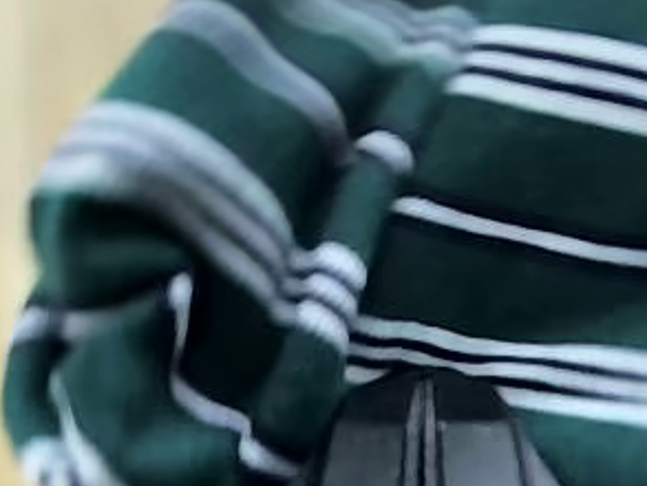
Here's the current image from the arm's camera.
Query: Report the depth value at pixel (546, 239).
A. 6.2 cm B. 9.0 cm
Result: B.
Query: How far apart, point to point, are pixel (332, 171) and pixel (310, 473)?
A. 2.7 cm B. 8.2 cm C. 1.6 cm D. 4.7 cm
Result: D.
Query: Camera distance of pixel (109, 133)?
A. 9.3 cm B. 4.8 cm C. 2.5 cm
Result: A.
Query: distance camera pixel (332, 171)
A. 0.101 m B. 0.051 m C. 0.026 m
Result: A.
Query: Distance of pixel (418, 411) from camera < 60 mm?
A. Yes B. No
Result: B.
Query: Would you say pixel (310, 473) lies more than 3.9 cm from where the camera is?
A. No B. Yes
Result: B.
